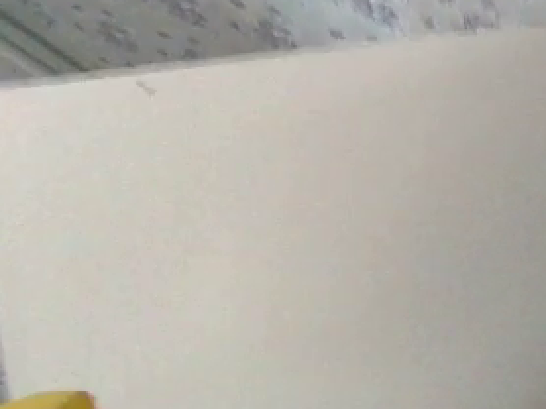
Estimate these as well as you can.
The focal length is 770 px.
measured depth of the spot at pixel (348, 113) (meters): 0.182
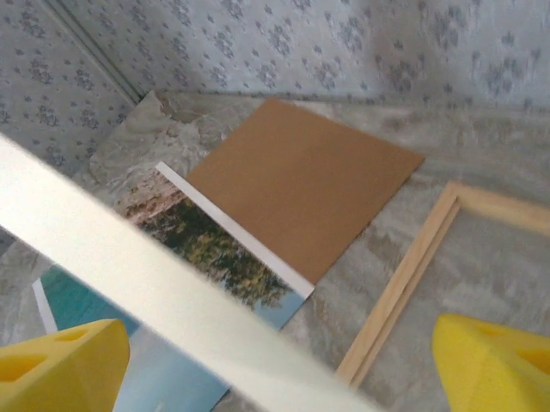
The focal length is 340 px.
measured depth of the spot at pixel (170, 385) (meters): 0.363
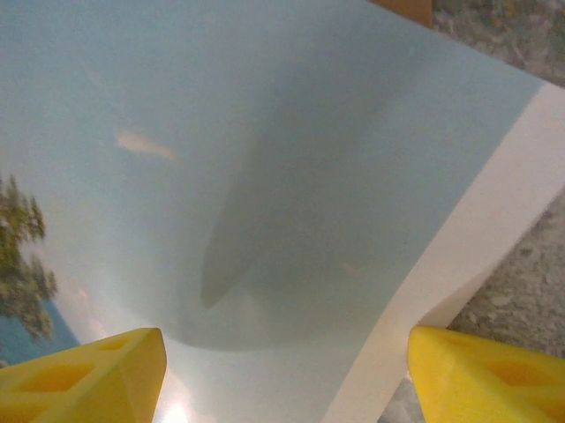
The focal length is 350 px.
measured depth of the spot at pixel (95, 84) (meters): 0.121
